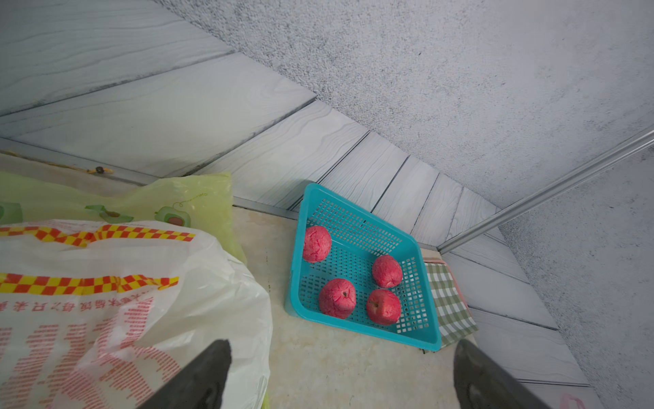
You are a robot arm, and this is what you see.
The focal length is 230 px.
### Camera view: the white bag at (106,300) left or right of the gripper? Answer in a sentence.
Relative to the end effector, the white bag at (106,300) falls on the left.

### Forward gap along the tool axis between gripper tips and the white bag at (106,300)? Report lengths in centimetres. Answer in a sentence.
Along the tool axis, the white bag at (106,300) sits beyond the tool tip by 9.2 cm.

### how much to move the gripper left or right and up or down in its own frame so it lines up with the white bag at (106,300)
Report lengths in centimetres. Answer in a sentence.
The alignment correction needed for the white bag at (106,300) in the gripper's frame is 20.9 cm left and 7.2 cm down.

